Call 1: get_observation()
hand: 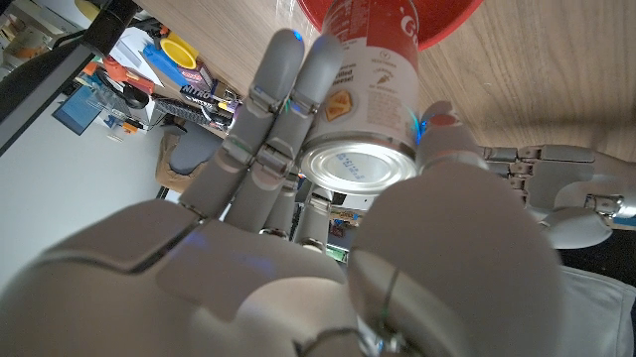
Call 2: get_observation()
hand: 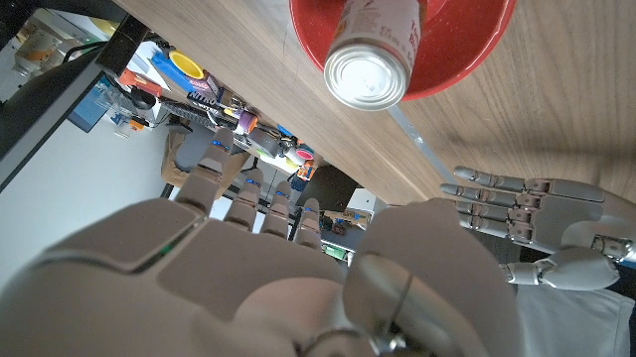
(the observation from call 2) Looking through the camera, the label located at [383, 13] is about 0.142 m away.
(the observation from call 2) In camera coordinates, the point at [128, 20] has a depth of 0.379 m.
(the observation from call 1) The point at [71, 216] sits 1.481 m from the camera.
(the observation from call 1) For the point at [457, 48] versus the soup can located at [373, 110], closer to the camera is the soup can located at [373, 110].
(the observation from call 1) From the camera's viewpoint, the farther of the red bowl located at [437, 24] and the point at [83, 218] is the point at [83, 218].
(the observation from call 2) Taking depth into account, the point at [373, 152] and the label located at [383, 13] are 0.349 m apart.
